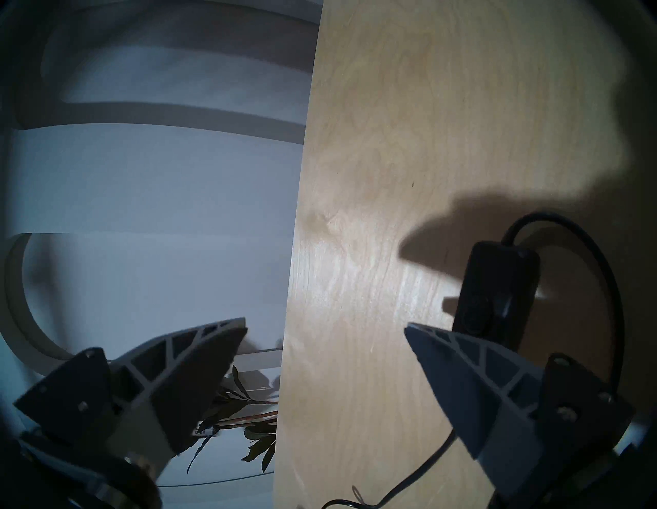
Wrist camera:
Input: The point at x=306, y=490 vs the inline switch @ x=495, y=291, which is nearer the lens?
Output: the inline switch @ x=495, y=291
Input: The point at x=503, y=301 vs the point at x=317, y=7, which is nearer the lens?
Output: the point at x=503, y=301
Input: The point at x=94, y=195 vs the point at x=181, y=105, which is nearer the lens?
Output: the point at x=94, y=195
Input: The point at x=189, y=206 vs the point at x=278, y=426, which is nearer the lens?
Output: the point at x=278, y=426
